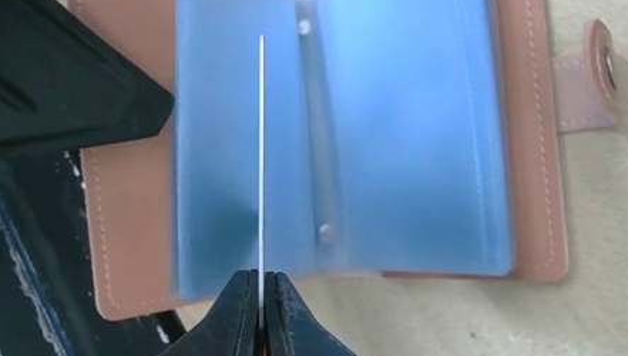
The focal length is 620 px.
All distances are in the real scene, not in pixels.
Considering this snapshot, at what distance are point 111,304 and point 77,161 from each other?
0.421ft

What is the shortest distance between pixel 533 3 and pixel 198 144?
0.102m

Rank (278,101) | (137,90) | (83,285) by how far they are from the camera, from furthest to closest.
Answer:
(83,285), (278,101), (137,90)

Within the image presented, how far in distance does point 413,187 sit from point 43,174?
0.202 m

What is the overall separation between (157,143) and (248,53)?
3.7cm

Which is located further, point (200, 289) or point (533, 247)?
point (533, 247)

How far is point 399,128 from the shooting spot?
176 mm

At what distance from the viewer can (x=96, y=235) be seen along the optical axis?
175mm

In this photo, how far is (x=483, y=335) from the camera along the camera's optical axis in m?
0.197

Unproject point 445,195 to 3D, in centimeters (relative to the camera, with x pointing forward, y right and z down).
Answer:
(16.8, 3.5, 0.5)

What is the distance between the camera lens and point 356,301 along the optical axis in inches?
8.63

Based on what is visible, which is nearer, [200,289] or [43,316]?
[200,289]

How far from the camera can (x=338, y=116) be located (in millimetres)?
187

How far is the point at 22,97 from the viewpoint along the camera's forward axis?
140 mm

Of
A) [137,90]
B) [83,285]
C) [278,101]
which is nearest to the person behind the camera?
[137,90]

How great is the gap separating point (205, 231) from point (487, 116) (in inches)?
3.11

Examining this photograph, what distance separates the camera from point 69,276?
29.0 cm

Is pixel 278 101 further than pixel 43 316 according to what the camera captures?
No

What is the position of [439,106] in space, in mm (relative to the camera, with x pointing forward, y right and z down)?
(169, 33, -19)

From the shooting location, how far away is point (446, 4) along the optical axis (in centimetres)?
17.0

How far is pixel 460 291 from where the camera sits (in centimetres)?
20.1

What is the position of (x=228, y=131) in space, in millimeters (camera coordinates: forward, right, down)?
(166, -23, -12)

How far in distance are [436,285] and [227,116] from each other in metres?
0.090
